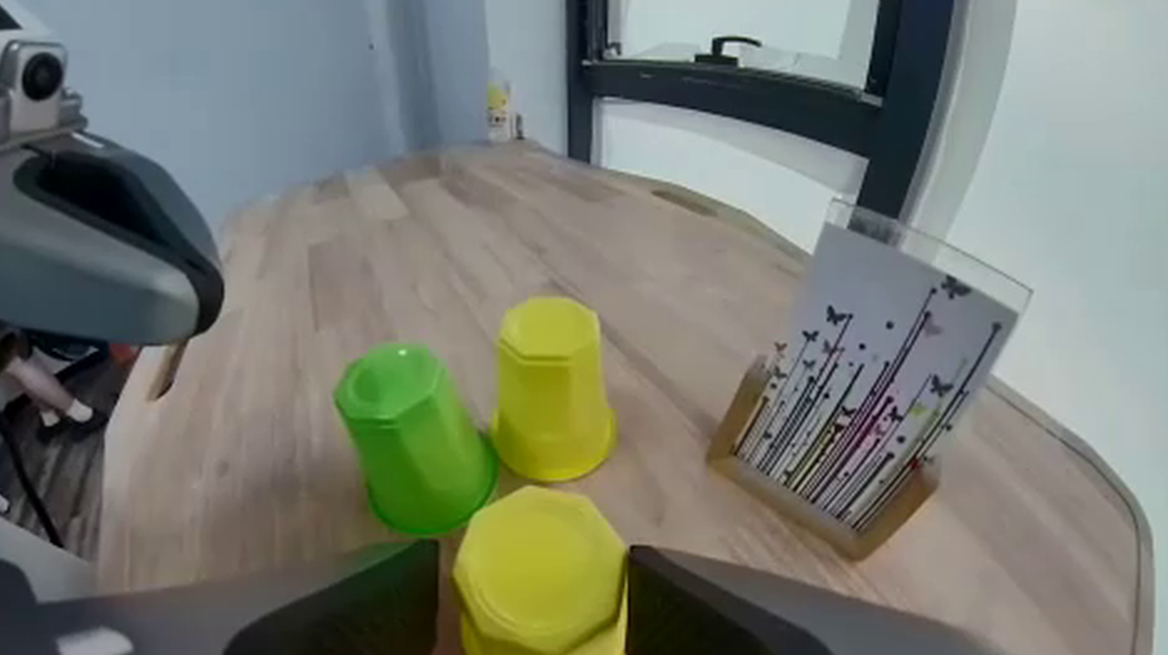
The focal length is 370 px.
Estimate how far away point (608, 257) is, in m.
0.39
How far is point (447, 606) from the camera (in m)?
0.15
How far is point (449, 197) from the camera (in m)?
0.58
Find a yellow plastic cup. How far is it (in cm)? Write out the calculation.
Location: (554, 432)
Opposite edges: (499, 388), (603, 388)
Size in pixels = 603 - 499 = 104 px
True size ~ 5.0 cm
Distance = focal length * true size / size in pixels = 370 * 5.0 / 104 = 17.8 cm
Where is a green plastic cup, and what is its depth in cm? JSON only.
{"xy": [424, 459], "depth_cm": 15.3}
